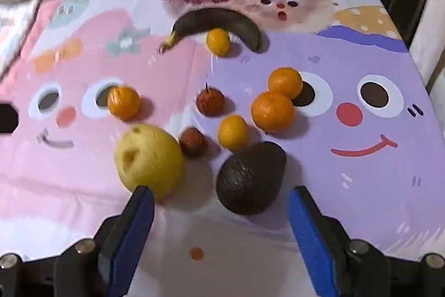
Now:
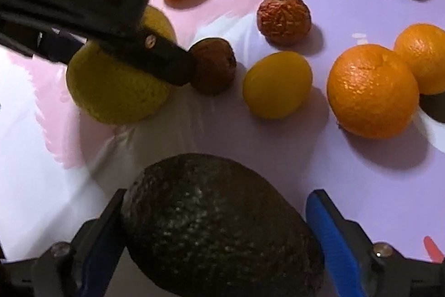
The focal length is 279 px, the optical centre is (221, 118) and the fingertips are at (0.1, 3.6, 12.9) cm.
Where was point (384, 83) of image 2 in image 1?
[278, 106]
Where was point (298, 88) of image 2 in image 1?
[243, 129]
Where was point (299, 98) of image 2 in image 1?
[245, 133]
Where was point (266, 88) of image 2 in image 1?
[233, 136]
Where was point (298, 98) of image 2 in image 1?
[245, 133]
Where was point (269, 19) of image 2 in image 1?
[207, 105]
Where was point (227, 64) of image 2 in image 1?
[204, 137]
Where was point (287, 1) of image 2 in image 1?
[212, 92]
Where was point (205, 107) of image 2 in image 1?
[202, 162]
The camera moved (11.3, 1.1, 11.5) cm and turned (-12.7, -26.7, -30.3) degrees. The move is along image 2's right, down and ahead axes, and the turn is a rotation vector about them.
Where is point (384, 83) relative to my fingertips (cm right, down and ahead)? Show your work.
Match in image 1: (278, 106)
Lens distortion: too large to triangulate
Depth by eye ≈ 9.8 cm
Right of the camera ≈ 6.6 cm
Down from the camera ≈ -1.4 cm
From the fingertips = (right, down, depth) − fingertips = (6.6, -1.4, 9.8) − (0.1, 3.6, 12.9) = (6.5, -5.0, -3.1) cm
Is that point where the fingertips would close? no
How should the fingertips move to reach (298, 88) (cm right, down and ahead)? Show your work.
Match in image 1: (243, 129)
Lens distortion: small
Corrected for the turn = (243, 129) rotated by (12.7, 26.7, 30.3) degrees = (392, 115)
Disparity in x = 392 − 298 = 94 px
Pixels from centre = 392 − 221 = 171 px
Depth = (focal length × move right − pixels from centre × move ahead) / disparity = (279 × 11.3 − 171 × 11.5) / 94 = (3152.7 − 1966.5) / 94 = 1186.2 / 94 = 12.6 cm
Right of the camera = (x − centre x) × depth / focal length = (298 − 221) × 12.6 / 279 = 3.5 cm
Down from the camera = (y − centre y) × depth / focal length = (88 − 118) × 12.6 / 279 = -1.4 cm
From the fingertips = (right, down, depth) − fingertips = (3.5, -1.4, 12.6) − (0.1, 3.6, 12.9) = (3.4, -5.0, -0.3) cm
Is that point where the fingertips would close? no
